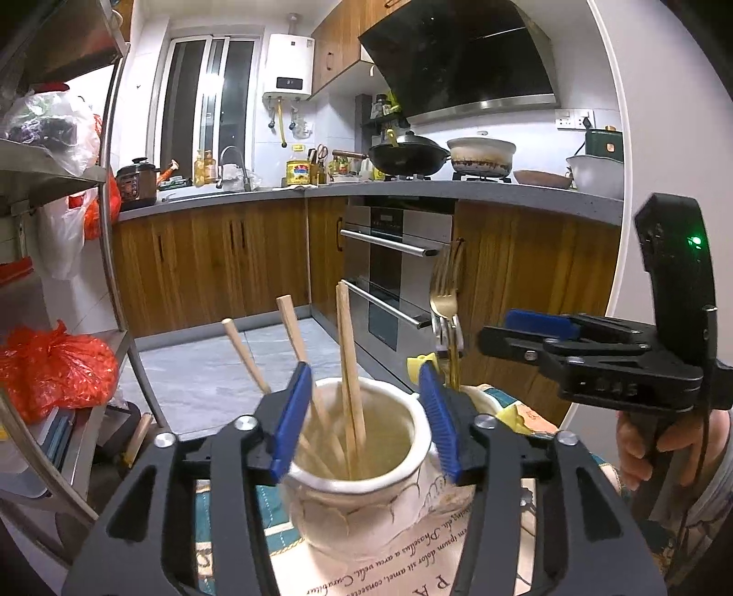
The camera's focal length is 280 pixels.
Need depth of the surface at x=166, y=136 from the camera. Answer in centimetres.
139.4 cm.
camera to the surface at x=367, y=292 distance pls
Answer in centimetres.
108.9 cm.
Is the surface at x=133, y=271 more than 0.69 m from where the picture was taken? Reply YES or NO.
YES.
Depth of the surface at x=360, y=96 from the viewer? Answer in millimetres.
1579 mm.
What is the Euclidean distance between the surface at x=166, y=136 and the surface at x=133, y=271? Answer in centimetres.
109.4 cm.
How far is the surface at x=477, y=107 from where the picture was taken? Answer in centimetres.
95.4 cm.
